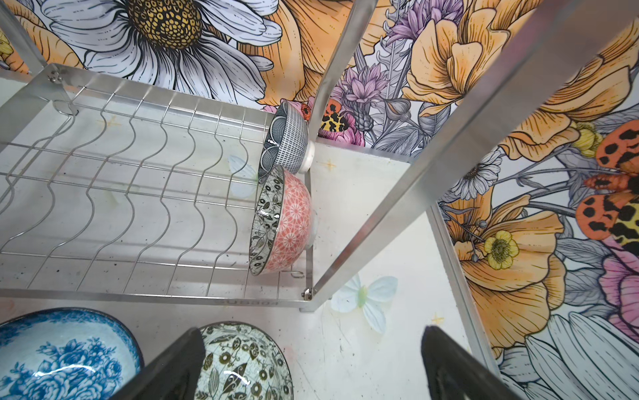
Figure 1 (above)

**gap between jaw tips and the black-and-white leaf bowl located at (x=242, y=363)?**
Distance is 172 mm.

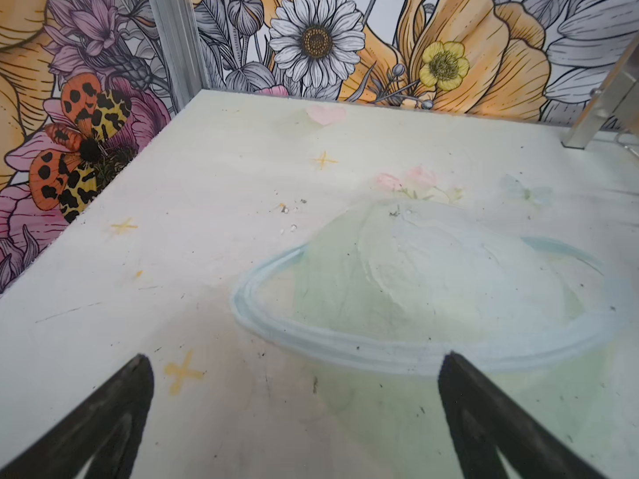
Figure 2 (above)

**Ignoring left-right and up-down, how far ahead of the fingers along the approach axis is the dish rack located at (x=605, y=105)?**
Roughly 232 mm ahead of the tips.

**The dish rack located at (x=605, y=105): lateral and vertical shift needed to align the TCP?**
Move 301 mm to the right and 39 mm up to align with the dish rack located at (x=605, y=105).

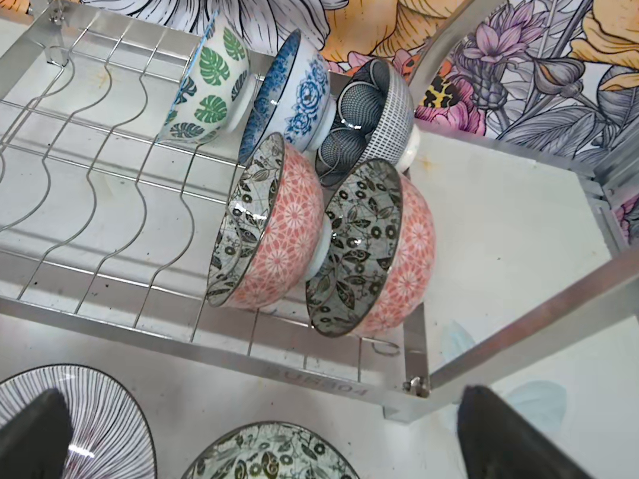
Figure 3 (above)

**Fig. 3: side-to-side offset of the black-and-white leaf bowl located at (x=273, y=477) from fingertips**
That's 7 mm to the right.

